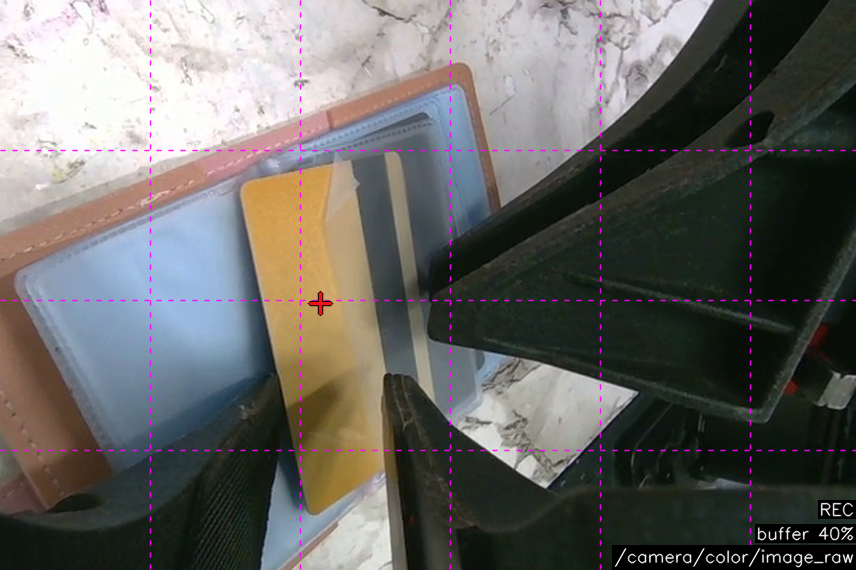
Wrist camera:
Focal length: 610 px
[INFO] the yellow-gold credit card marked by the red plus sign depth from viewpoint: 0.152 metres
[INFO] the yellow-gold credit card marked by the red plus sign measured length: 0.085 metres
